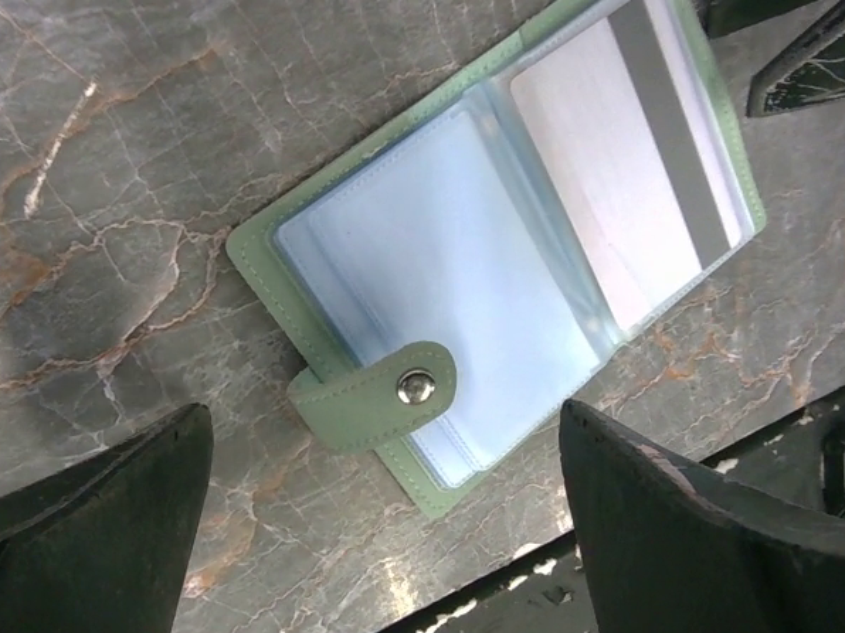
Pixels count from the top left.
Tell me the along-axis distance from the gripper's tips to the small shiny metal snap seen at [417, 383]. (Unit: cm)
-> 0.7 centimeters
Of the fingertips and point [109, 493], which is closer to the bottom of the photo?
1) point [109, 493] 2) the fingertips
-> 1)
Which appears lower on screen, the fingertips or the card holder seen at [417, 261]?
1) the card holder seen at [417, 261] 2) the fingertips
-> 2)
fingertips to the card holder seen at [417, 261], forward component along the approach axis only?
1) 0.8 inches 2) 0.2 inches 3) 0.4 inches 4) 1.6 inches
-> 4)
